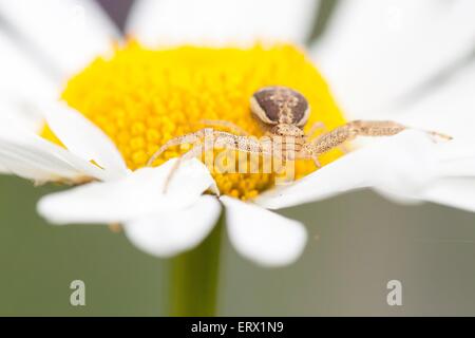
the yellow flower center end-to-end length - 17 mm.
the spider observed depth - 78 mm.
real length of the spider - 18 mm.
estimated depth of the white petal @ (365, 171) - 63 mm.
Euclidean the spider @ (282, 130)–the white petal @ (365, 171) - 16 mm.
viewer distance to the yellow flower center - 79 mm.
